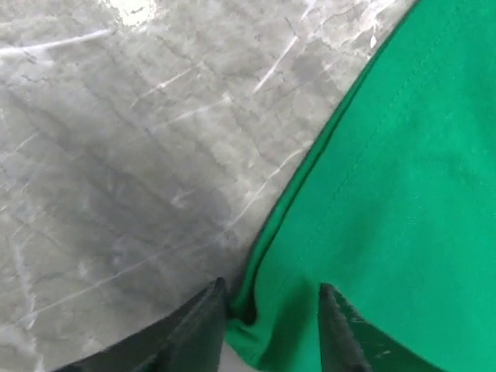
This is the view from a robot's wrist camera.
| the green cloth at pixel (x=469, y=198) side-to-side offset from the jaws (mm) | 80 to the right |
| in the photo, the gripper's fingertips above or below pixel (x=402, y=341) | above |
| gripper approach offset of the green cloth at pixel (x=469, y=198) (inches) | 2 |
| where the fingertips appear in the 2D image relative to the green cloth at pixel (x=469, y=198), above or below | below |
